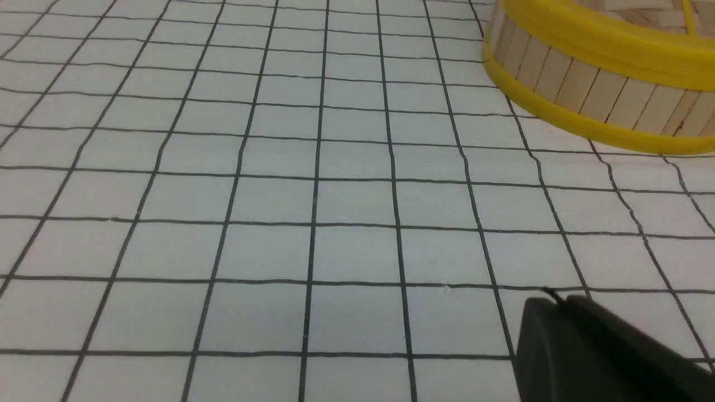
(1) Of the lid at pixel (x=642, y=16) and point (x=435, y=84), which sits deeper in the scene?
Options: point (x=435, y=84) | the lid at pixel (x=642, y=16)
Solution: point (x=435, y=84)
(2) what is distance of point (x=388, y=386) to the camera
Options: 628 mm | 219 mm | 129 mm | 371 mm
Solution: 219 mm
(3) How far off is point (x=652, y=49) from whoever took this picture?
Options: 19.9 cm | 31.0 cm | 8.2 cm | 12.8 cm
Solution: 31.0 cm
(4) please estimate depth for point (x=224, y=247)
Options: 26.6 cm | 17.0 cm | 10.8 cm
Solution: 26.6 cm
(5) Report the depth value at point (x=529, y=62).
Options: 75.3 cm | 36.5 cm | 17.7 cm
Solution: 36.5 cm
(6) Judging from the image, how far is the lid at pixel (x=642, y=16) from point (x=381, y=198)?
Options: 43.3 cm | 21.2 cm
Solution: 21.2 cm
